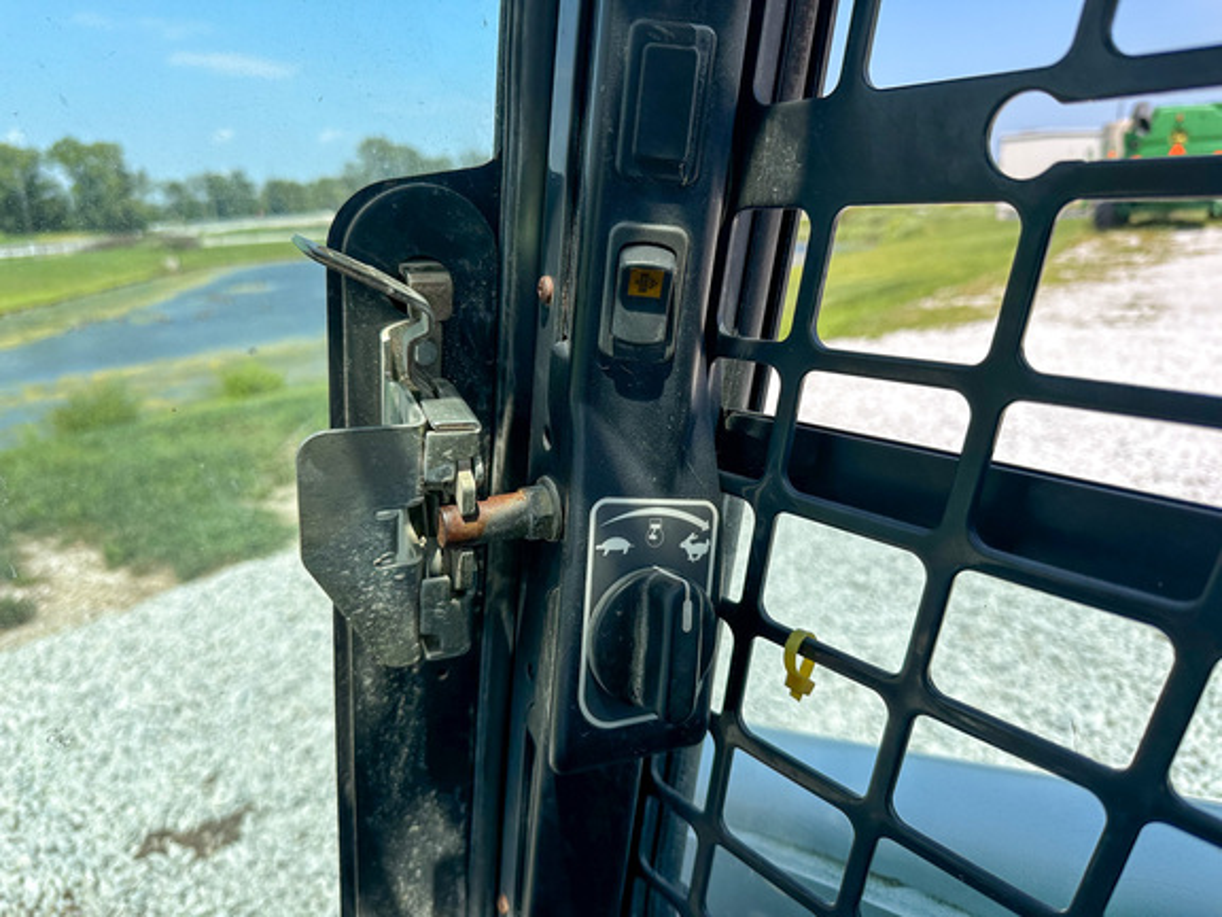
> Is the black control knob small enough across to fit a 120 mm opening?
Yes.
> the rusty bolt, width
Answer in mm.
15
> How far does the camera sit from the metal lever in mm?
280
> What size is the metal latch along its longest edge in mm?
131
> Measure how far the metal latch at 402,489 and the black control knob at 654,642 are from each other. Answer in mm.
96
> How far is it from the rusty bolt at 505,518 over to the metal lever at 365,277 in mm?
91
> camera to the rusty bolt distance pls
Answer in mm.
285
